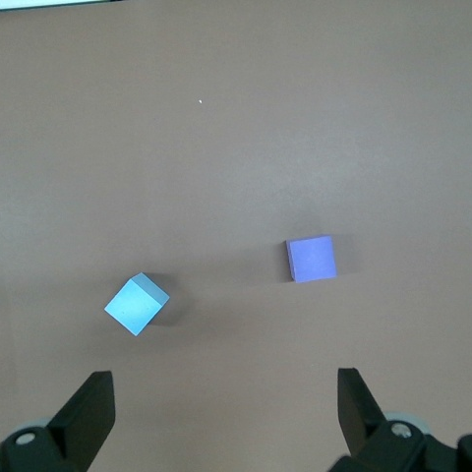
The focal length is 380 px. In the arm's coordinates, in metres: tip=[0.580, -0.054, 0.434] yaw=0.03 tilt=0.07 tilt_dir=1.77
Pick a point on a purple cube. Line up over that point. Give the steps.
Purple cube: pixel (311, 255)
Where the gripper would land: (245, 263)
Offset right in the picture: about 0.094 m
Offset up in the picture: about 0.018 m
Picture right, in the arm's axes = (cos(yaw), sin(yaw)) = (cos(0.03), sin(0.03)) = (1.000, 0.030)
Picture up, in the arm's axes = (-sin(yaw), cos(yaw)) = (-0.030, 1.000)
Move = offset right * picture right + offset up * picture up = 0.094 * (1.000, 0.030) + 0.018 * (-0.030, 1.000) = (0.093, 0.021) m
New position = tip + move = (0.580, -0.054) + (0.093, 0.021) = (0.673, -0.033) m
Distance to move = sqrt(0.093^2 + 0.021^2) = 0.095 m
Already lined up (within 0.02 m)? 0.095 >= 0.02, so no
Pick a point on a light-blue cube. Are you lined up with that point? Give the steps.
Light-blue cube: pixel (141, 299)
Where the gripper would land: (245, 263)
Offset right in the picture: about -0.149 m
Offset up in the picture: about -0.042 m
Picture right, in the arm's axes = (cos(yaw), sin(yaw)) = (cos(0.03), sin(0.03)) = (1.000, 0.030)
Picture up, in the arm's axes = (-sin(yaw), cos(yaw)) = (-0.030, 1.000)
Move = offset right * picture right + offset up * picture up = -0.149 * (1.000, 0.030) + (-0.042) * (-0.030, 1.000) = (-0.148, -0.046) m
New position = tip + move = (0.580, -0.054) + (-0.148, -0.046) = (0.432, -0.100) m
Distance to move = sqrt((-0.148)^2 + (-0.046)^2) = 0.155 m
Lined up (within 0.02 m)? 0.155 >= 0.02, so no
